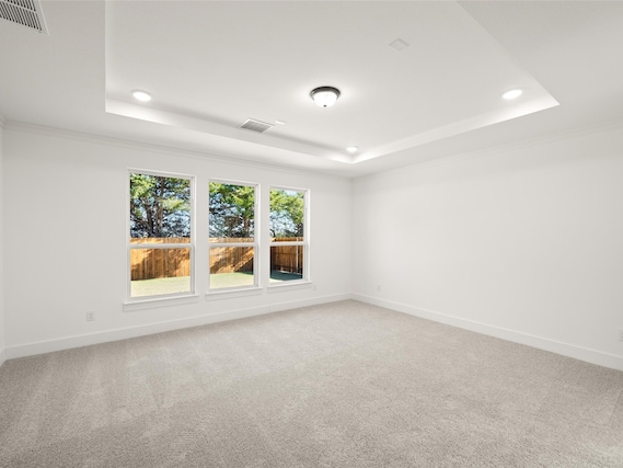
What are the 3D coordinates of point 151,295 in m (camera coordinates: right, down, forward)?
(-2.16, 0.83, 4.13)

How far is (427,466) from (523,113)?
10.3 ft

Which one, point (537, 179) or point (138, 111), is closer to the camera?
point (138, 111)

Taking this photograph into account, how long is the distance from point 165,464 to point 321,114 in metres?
3.24

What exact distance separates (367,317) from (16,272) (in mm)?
4432

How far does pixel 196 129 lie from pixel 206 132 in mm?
114

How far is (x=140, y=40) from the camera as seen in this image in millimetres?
2070

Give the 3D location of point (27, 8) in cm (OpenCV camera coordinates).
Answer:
(-149, -119, 159)

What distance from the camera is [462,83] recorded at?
271cm

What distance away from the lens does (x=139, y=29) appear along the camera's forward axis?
1962 millimetres

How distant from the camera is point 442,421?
222 cm

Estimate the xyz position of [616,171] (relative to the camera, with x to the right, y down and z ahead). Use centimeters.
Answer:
(308, -63, 323)

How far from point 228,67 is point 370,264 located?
4.32 meters

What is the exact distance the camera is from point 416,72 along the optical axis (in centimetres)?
253

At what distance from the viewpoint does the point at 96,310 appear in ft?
11.9

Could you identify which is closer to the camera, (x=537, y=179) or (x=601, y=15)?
(x=601, y=15)

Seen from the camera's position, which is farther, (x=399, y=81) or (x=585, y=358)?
(x=585, y=358)

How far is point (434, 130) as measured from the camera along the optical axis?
12.7 feet

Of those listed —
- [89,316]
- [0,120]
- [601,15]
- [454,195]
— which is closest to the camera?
[601,15]

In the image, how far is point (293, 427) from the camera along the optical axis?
2113mm

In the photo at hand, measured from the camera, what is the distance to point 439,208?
480 cm

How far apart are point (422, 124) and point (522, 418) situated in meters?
2.98

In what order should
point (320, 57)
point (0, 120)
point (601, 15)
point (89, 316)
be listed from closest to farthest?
point (601, 15)
point (320, 57)
point (0, 120)
point (89, 316)
